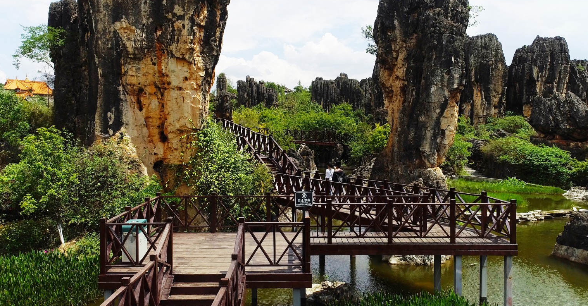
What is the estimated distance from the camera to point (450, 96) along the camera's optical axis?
909 inches

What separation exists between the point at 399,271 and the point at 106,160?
33.6 feet

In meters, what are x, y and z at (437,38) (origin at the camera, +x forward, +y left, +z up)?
(23.04, -7.92, 6.31)

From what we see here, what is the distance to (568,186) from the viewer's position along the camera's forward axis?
29669 millimetres

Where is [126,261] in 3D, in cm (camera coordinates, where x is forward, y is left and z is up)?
(816, 316, -205)

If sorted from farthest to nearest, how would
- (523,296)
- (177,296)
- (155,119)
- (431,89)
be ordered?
(431,89) → (155,119) → (523,296) → (177,296)

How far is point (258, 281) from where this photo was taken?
27.4 feet

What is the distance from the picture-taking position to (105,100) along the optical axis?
1510 centimetres

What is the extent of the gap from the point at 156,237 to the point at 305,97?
52657 millimetres

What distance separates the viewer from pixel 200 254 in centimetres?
905

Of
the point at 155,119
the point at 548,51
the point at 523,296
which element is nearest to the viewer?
the point at 523,296

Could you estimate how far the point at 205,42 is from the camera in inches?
636

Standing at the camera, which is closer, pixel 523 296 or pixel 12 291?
pixel 12 291

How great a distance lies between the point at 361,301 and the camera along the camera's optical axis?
976 centimetres

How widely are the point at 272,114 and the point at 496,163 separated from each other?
20761 mm

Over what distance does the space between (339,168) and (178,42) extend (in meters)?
7.25

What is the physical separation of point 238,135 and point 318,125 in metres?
22.0

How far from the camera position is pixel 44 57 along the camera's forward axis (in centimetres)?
2146

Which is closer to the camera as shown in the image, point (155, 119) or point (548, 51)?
point (155, 119)

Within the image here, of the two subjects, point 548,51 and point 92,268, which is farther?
point 548,51

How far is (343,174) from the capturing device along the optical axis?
1524cm

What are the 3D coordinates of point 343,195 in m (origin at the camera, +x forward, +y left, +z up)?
(12.04, -1.40, -1.20)

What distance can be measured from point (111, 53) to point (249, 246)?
9139 mm
